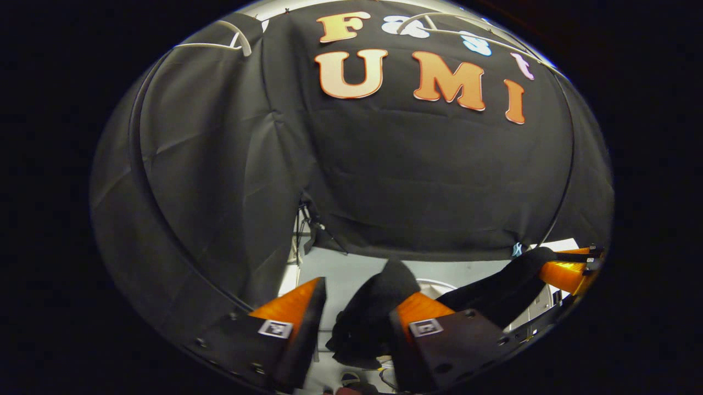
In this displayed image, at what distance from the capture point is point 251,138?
0.650 metres

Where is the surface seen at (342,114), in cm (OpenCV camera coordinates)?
(-3.9, -42.3, 70.5)

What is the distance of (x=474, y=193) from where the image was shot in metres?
0.759

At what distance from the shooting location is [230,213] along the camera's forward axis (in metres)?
0.581

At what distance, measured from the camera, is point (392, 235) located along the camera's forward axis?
1.076 metres

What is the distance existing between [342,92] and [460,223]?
39.45 inches

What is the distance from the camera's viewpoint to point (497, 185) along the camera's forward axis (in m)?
0.683

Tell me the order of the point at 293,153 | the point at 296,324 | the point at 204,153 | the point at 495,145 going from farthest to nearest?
1. the point at 293,153
2. the point at 495,145
3. the point at 204,153
4. the point at 296,324

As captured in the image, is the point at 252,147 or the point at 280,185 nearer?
the point at 252,147

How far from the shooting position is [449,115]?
1.902ft

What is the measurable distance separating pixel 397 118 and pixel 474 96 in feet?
1.276

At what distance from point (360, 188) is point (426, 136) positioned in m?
0.450

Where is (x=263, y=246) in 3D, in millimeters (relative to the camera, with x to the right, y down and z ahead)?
(-441, 276, 774)

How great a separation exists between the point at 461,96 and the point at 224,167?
39.75 inches

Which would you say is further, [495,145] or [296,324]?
[495,145]

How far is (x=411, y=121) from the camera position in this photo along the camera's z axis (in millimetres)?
644

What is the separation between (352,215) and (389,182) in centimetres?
34.4

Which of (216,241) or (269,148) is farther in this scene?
(269,148)

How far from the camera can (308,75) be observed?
62.6cm

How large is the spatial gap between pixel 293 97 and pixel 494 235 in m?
1.454

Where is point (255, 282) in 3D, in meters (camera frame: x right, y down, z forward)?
(-0.485, 0.485, 0.702)

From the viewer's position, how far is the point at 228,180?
560mm

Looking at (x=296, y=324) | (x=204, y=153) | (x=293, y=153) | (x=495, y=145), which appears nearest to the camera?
(x=296, y=324)
